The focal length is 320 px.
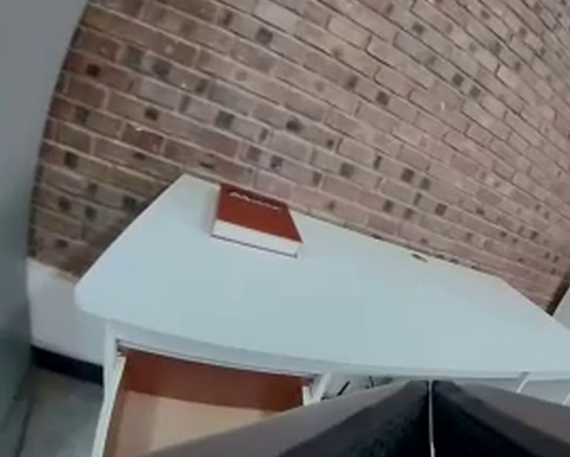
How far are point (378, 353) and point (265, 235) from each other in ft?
1.031

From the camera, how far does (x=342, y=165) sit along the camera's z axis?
3.173 feet

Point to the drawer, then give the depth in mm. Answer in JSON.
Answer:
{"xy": [197, 413], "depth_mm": 556}

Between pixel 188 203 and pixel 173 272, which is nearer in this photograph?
pixel 173 272

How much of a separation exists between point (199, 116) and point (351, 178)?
463mm

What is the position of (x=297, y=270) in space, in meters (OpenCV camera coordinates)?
(0.023, 0.080, 0.644)

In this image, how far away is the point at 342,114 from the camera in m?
0.913

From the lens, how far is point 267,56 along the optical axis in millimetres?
847

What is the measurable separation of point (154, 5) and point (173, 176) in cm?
44.5

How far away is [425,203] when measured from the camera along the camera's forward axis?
1036 millimetres

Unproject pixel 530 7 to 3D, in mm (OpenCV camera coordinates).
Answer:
(794, -832, 786)

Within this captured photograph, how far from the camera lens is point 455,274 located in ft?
3.284

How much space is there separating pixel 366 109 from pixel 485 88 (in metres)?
0.447

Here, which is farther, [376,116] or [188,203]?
[376,116]

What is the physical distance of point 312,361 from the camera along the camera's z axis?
42.2cm

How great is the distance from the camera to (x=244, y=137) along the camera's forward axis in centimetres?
92.1

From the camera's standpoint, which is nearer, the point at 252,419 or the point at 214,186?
the point at 252,419

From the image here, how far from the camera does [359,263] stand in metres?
0.799
